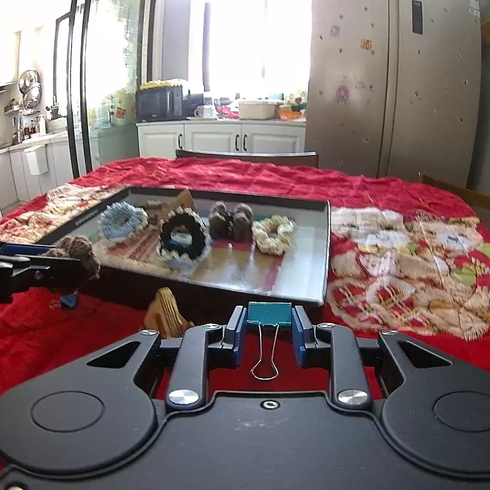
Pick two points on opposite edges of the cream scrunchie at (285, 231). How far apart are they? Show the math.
Physical size ≈ 4.5 cm
Edges: (252, 231), (292, 237)
Apparent size = √((292 − 252)² + (237 − 231)²) = 40 px
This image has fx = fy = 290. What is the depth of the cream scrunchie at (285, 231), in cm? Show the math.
Distance from the camera = focal length × physical size ÷ apparent size = 290 × 4.5 ÷ 40 = 32.6 cm
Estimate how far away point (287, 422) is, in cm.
4.9
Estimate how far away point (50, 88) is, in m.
2.547
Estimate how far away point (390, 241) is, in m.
0.368
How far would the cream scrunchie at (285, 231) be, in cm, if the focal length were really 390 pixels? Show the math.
Distance from the camera = focal length × physical size ÷ apparent size = 390 × 4.5 ÷ 40 = 43.9 cm
